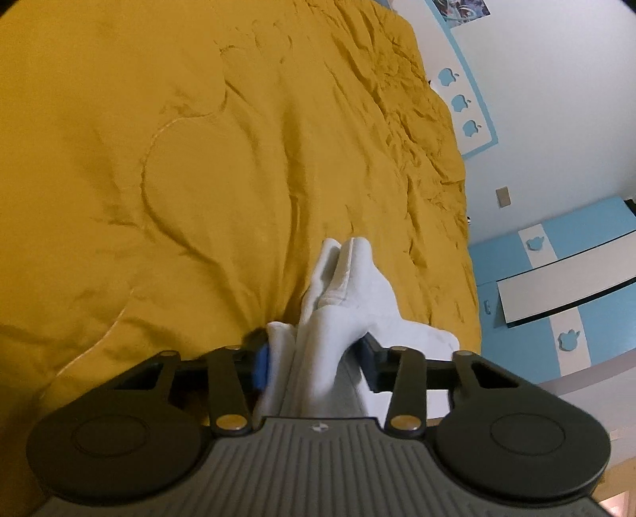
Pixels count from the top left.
### Point to the mustard-yellow bedspread, then give the depth in inches.
column 159, row 119, 4.4 inches

